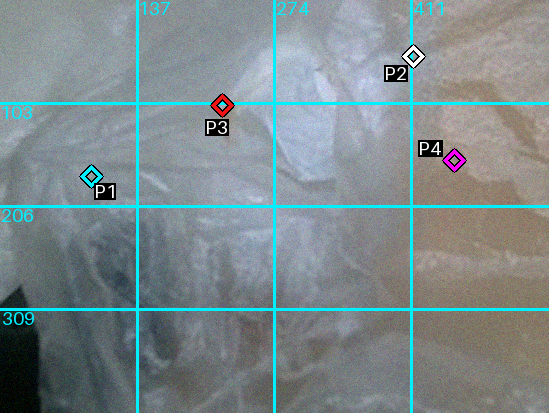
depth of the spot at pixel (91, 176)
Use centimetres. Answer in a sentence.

The camera depth at the spot at pixel (91, 176) is 14 centimeters.

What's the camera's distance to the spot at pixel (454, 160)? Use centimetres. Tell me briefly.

The depth of the spot at pixel (454, 160) is 19 centimeters.

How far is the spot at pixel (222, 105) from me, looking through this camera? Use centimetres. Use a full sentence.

The camera's distance to the spot at pixel (222, 105) comes out to 18 centimeters.

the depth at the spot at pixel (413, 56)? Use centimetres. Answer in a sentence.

Along the camera's viewing axis, the spot at pixel (413, 56) is 21 centimeters out.

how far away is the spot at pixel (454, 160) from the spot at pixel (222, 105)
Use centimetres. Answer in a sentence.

The actual distance between the spot at pixel (222, 105) and the spot at pixel (454, 160) is close to 8 centimeters.

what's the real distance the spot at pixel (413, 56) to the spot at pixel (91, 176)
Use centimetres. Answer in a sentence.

A string stretched from the spot at pixel (413, 56) to the spot at pixel (91, 176) would measure 12 centimeters.

